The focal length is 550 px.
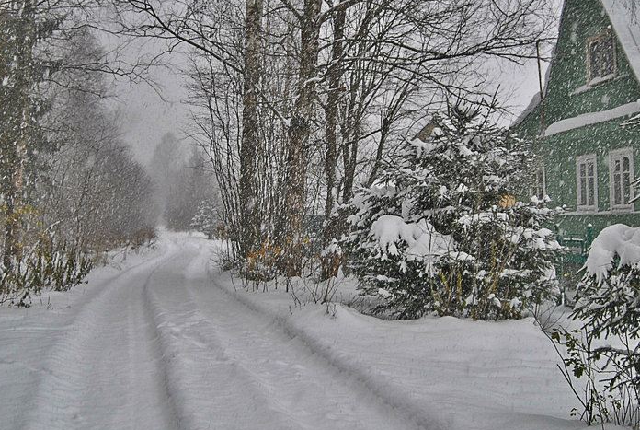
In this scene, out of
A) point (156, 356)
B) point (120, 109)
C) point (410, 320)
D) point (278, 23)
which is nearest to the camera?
point (156, 356)

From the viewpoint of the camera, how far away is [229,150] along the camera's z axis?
1100cm

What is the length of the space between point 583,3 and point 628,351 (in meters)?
15.8

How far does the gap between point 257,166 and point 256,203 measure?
0.73 m

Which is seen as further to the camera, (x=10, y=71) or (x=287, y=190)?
(x=287, y=190)

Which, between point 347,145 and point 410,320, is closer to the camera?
point 410,320

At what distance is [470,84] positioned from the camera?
10385 millimetres

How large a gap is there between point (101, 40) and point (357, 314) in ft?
54.2

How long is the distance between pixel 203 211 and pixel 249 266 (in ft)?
116

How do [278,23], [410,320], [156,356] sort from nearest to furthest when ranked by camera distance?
[156,356], [410,320], [278,23]

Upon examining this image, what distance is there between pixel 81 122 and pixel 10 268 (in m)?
19.0

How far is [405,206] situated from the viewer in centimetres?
643

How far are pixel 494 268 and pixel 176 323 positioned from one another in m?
3.61

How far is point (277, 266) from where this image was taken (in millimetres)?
10574

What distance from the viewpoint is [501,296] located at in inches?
246

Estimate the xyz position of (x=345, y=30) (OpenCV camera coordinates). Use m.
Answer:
(0.54, -4.01, 11.68)

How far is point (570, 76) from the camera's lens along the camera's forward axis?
54.3 ft

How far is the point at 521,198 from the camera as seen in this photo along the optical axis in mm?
6530

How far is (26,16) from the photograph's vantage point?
11.8 metres

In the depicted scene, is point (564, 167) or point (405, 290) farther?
point (564, 167)

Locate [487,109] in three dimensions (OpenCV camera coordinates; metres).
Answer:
(2.01, -1.29, 6.71)

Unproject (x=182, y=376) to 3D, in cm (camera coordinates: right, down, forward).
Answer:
(-105, 121, 425)

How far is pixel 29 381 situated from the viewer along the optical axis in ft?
13.1
